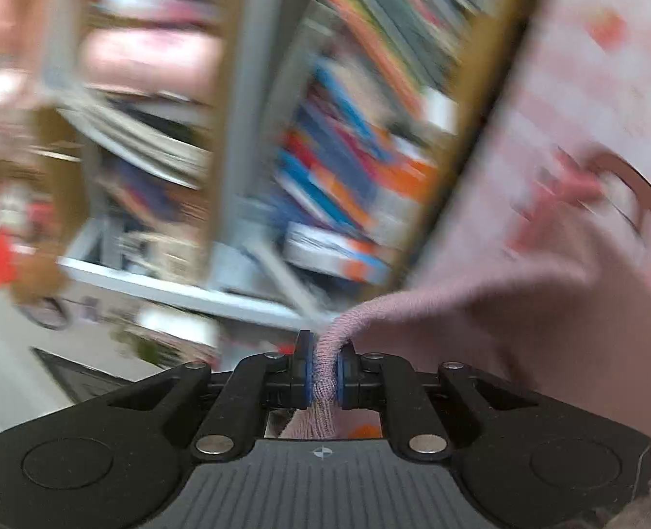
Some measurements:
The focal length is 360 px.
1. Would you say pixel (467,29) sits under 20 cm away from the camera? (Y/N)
N
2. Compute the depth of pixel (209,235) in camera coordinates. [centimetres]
53.1 cm
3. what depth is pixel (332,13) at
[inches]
15.4 in
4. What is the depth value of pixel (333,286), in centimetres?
62.7 cm
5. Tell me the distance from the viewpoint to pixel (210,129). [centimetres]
40.4 cm
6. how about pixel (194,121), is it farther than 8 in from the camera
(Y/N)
Y
